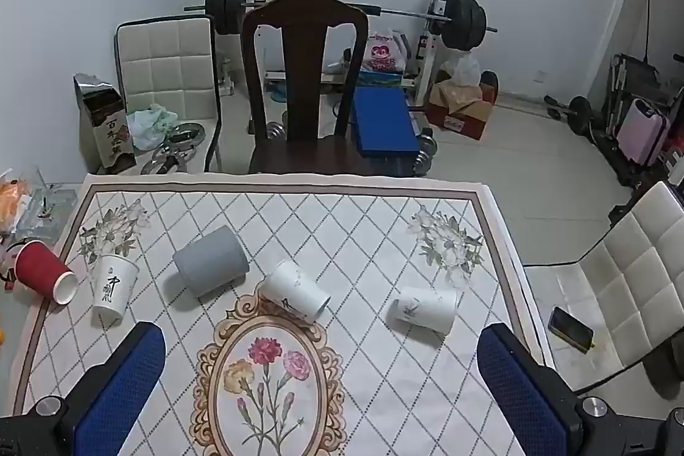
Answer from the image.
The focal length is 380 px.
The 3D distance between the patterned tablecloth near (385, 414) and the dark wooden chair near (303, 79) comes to 108.3 cm.
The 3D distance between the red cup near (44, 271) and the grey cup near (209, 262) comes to 30.4 cm.
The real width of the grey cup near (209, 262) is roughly 10.7 cm.
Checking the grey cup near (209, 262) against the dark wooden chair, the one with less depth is the grey cup.
